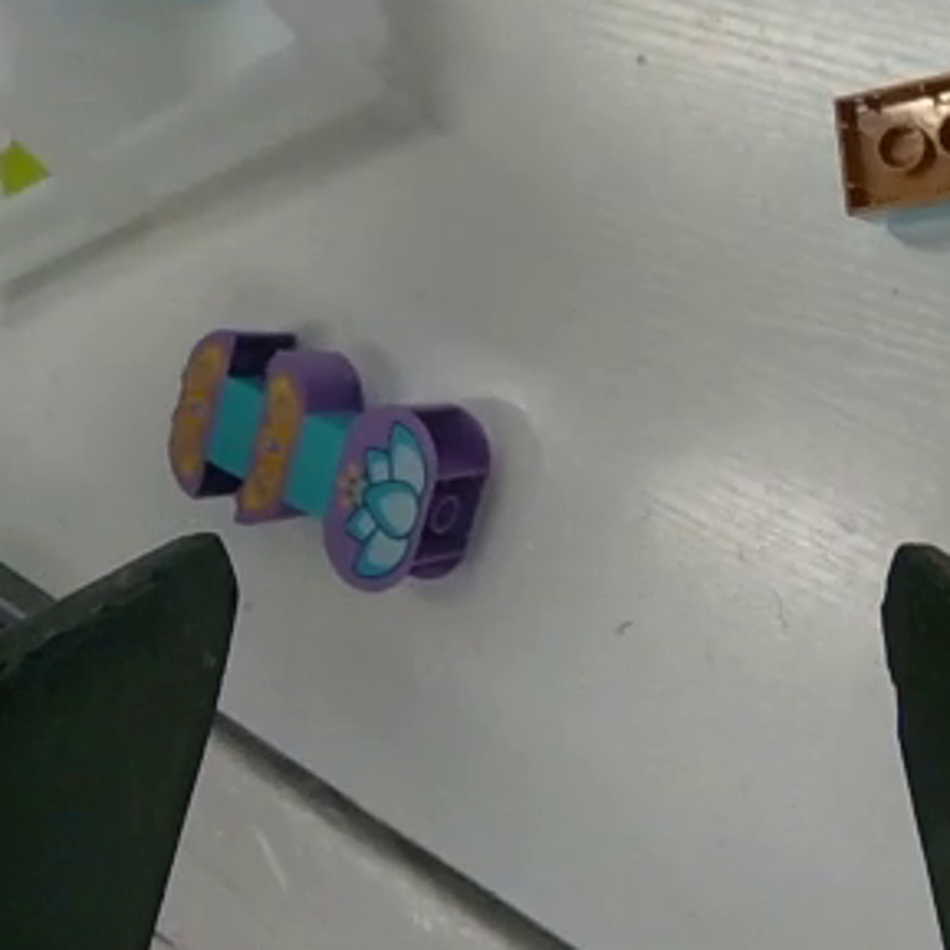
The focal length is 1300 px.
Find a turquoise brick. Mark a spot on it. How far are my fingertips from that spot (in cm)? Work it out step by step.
Where the fingertips would meet: pixel (550, 570), depth ≈ 14.9 cm
Turquoise brick: pixel (313, 475), depth ≈ 43.5 cm
Forward = object depth − fingertip depth = 43.5 − 14.9 = 28.6 cm
Right of the fingertips ≈ -9.0 cm
Down from the fingertips ≈ 0.3 cm
Straight-line distance = √(forward² + right² + down²) = √(28.6² + (-9.0)² + 0.3²) = 30.0 cm
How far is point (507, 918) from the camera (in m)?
0.440
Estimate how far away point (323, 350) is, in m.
0.470
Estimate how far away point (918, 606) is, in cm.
13.4
